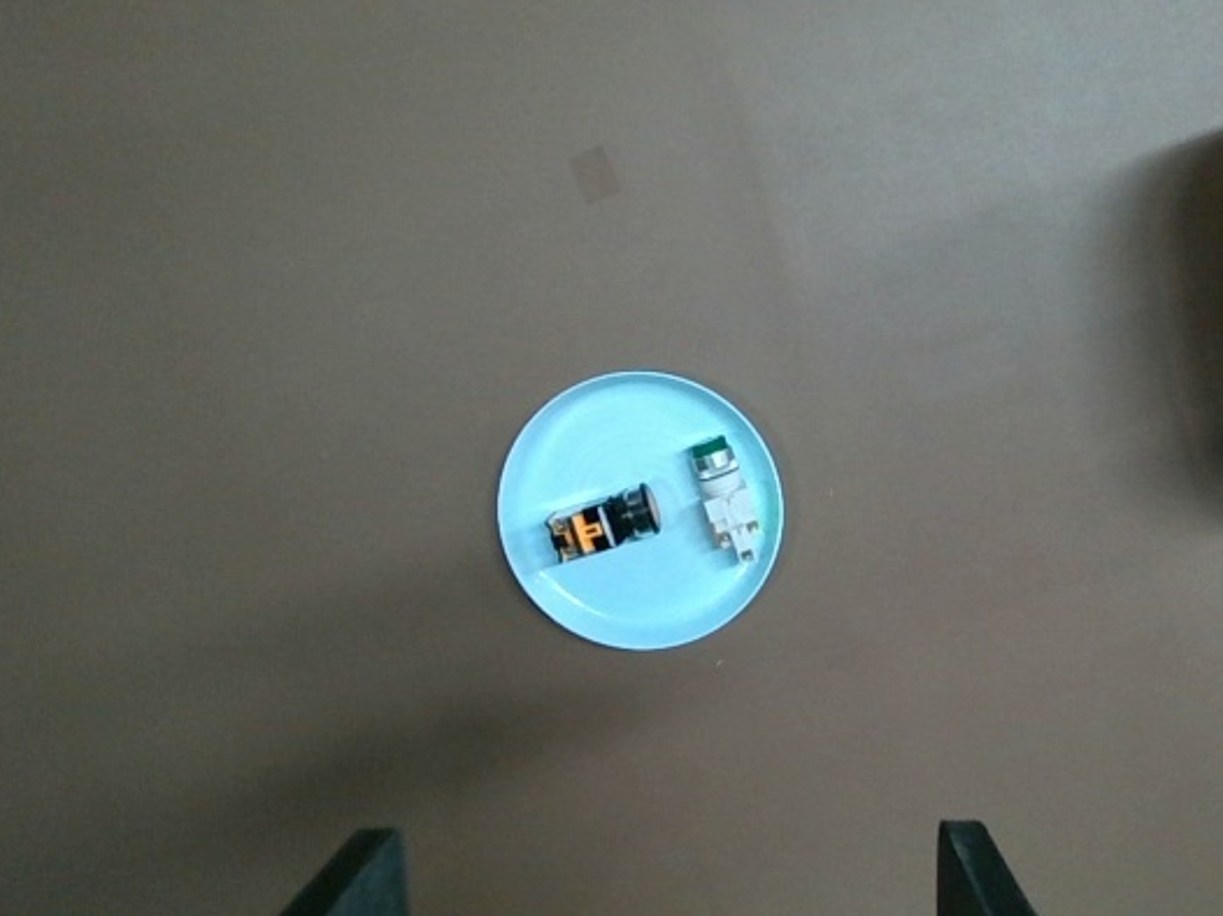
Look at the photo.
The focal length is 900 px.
Prompt: need width of the blue plate
[centimeters] Round it.
Response: 19 cm

Prompt: From where this photo was taken, how far away is the blue plate? [centimeters] Round it.
Response: Roughly 59 cm.

